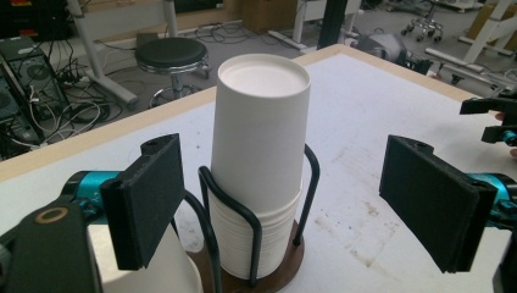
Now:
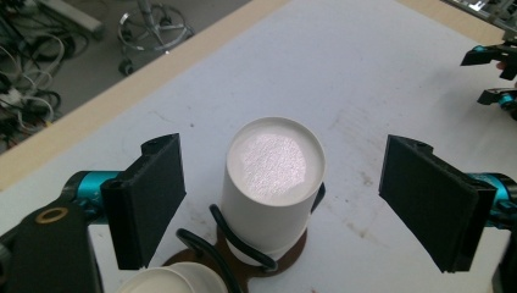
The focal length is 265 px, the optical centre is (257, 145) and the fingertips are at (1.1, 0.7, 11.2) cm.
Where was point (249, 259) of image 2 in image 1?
[236, 269]
